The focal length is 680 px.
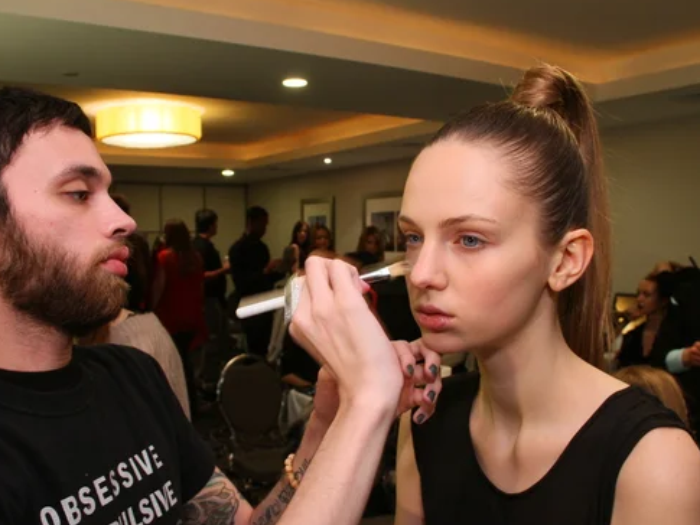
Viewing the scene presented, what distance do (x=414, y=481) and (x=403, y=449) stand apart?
0.19 ft

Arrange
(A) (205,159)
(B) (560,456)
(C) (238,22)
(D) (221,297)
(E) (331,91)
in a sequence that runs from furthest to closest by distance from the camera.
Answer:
(A) (205,159)
(D) (221,297)
(E) (331,91)
(C) (238,22)
(B) (560,456)

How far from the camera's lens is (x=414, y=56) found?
3469 mm

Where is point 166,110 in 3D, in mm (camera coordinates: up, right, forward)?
(1251, -1506, 5510)

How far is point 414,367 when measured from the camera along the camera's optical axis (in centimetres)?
83

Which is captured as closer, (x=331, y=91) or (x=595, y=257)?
(x=595, y=257)

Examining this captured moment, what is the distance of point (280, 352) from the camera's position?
3786mm

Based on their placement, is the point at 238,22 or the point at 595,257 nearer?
the point at 595,257

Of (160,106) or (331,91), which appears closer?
(331,91)

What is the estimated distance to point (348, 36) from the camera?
3319mm

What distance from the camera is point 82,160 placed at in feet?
2.98

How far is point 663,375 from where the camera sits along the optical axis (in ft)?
5.57

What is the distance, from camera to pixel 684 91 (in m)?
3.86

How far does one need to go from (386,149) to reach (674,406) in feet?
15.7

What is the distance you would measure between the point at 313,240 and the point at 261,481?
3392 mm

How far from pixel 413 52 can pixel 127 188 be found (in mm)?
6606

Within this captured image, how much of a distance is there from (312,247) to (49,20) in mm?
3688

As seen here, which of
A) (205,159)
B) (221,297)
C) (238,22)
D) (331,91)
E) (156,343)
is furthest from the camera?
(205,159)

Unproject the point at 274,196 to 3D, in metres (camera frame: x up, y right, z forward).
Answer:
(0.90, -1.03, 9.30)

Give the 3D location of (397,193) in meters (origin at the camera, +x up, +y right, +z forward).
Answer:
(0.70, 0.49, 6.99)

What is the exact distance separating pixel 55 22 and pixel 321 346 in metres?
2.31

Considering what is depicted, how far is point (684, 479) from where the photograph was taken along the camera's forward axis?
75 centimetres

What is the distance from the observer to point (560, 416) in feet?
2.84
